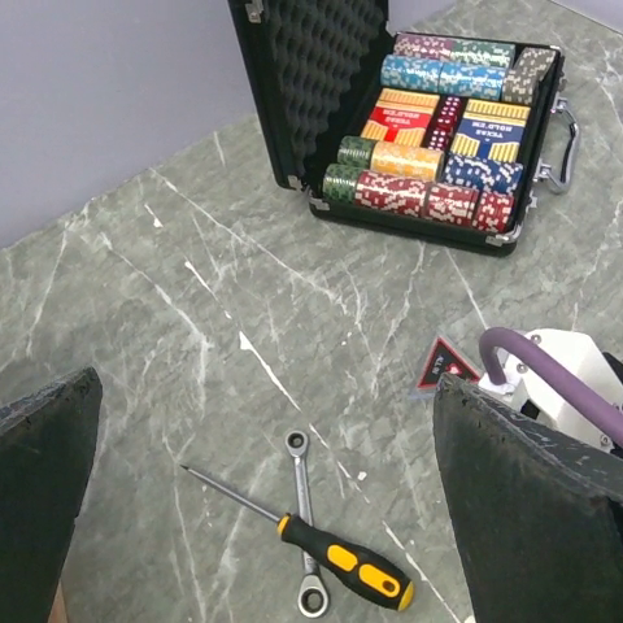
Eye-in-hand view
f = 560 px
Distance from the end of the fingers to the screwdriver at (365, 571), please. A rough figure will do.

11 inches

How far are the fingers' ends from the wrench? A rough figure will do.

12 inches

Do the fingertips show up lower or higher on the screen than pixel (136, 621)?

higher

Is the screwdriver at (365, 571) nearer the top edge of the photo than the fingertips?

no

